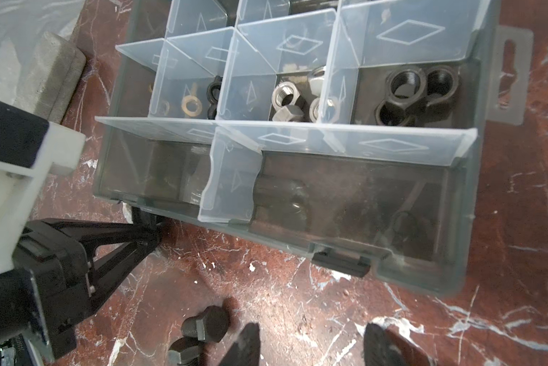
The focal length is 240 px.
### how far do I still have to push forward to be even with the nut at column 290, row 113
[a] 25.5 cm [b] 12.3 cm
b

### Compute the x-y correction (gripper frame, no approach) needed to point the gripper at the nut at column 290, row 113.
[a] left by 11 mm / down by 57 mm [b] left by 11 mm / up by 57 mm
b

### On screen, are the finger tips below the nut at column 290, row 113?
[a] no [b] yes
b

